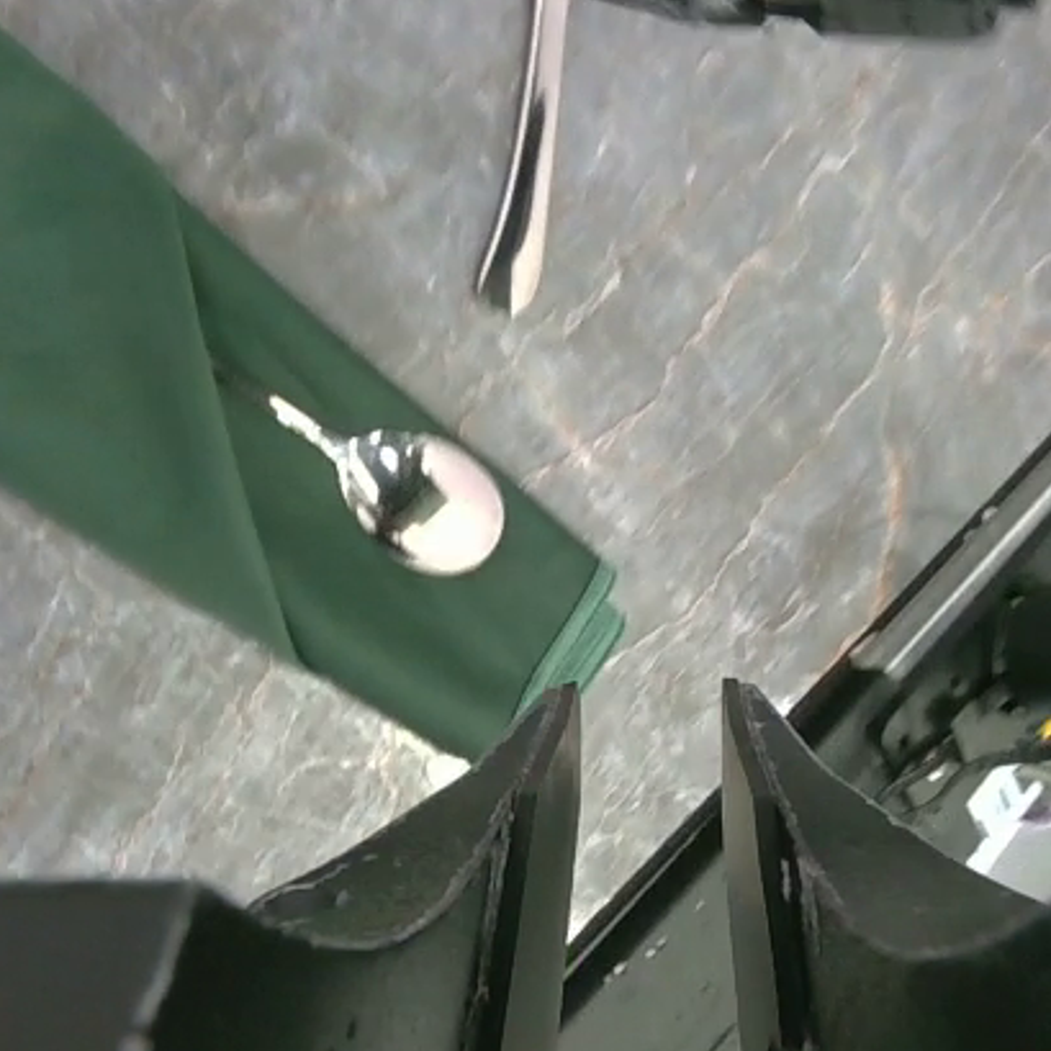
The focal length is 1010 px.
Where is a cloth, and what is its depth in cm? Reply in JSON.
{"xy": [32, 299], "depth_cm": 23.4}
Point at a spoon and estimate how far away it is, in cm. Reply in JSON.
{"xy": [415, 489], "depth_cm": 28.9}
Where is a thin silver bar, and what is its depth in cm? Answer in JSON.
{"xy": [510, 273], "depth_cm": 32.4}
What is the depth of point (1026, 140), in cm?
47.5
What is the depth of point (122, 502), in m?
0.249
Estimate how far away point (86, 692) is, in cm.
26.2
